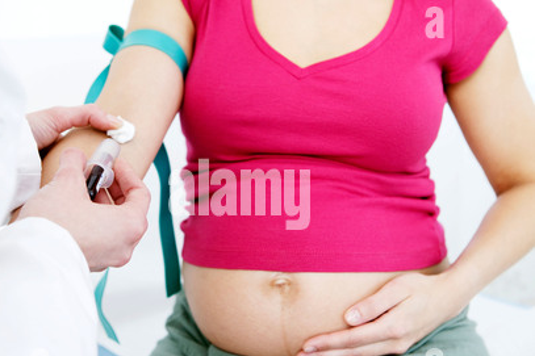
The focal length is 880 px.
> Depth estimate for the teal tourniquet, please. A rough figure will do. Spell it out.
One thousand sixty-six millimetres
